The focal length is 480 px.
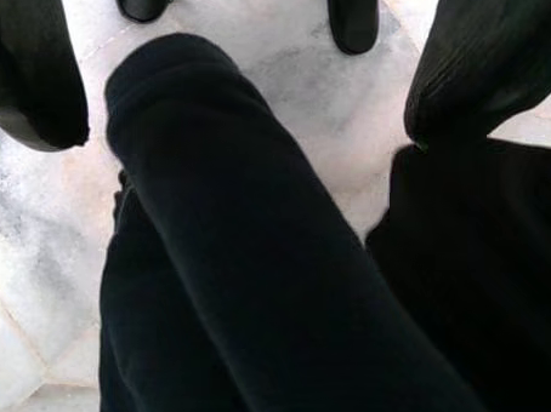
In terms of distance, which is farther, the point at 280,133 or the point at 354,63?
the point at 354,63

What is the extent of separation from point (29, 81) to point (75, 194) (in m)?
0.562

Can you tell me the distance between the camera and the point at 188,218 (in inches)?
3.29

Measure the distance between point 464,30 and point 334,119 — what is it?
594mm

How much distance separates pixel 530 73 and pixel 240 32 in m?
0.574

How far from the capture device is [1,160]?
556mm

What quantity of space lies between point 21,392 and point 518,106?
70.5cm

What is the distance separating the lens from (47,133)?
0.086 metres

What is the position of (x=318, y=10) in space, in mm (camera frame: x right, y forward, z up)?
(56, 629, 258)

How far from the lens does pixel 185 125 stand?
0.297 feet

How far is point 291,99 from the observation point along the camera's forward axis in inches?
25.21

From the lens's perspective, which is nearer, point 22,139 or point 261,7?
point 22,139

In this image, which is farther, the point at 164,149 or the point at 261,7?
the point at 261,7

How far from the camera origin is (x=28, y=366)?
2.013ft

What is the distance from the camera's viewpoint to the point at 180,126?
0.090 metres

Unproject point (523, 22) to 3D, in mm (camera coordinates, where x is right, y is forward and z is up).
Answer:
(34, 67, 25)

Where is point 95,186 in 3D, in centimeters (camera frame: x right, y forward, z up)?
(-22.9, 59.4, 2.5)

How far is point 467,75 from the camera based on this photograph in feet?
0.262

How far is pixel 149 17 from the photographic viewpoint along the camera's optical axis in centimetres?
55.7
